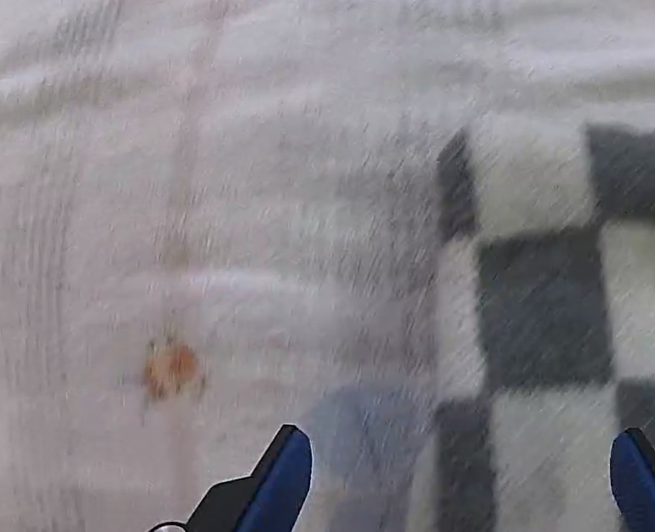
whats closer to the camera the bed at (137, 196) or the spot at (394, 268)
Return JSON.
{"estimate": "spot at (394, 268)"}
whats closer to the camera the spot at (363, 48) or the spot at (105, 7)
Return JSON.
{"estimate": "spot at (363, 48)"}
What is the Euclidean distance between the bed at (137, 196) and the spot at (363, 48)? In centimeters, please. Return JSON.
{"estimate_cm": 14.0}
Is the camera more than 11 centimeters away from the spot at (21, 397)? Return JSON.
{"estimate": true}
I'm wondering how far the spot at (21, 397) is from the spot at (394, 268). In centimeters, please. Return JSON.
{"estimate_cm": 22.6}
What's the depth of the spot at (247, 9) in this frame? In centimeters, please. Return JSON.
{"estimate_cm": 27.8}
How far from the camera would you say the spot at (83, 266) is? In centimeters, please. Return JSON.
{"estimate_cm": 26.5}
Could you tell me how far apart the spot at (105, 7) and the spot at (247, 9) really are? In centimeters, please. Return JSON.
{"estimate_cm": 11.4}
